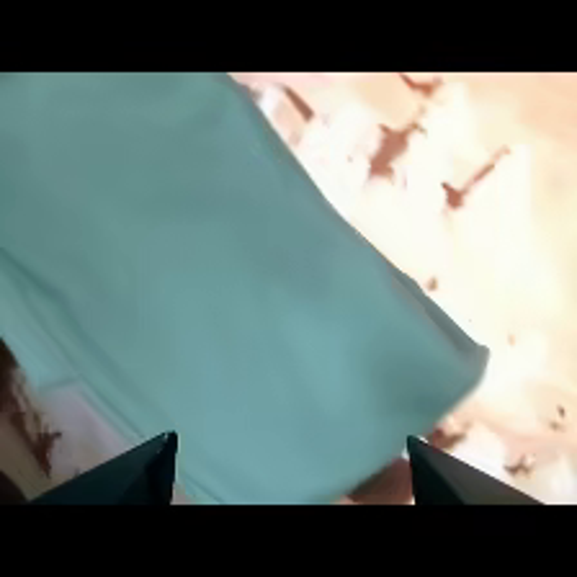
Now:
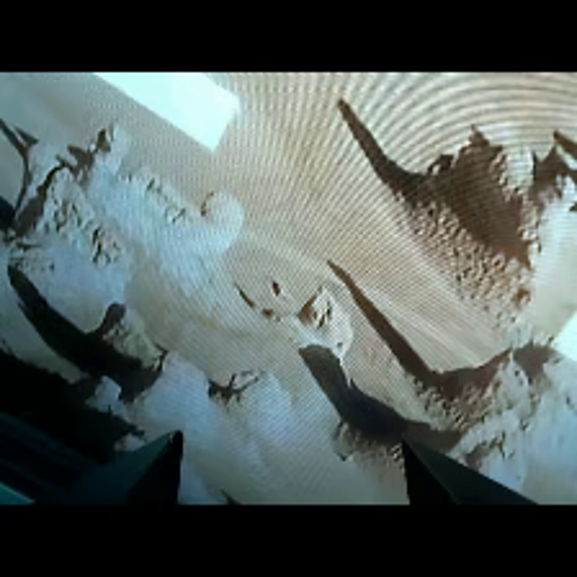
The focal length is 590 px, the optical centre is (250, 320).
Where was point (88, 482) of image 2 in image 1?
on the gripper
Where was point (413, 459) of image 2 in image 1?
on the gripper
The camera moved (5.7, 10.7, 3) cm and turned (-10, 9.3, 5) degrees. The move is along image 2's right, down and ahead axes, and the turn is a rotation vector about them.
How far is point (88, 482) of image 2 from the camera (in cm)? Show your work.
Match in image 1: it moves with the camera, so can't triangulate
Estimated depth ≈ 14.9 cm
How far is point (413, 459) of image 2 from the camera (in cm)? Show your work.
Match in image 1: it moves with the camera, so can't triangulate
Estimated depth ≈ 17.8 cm
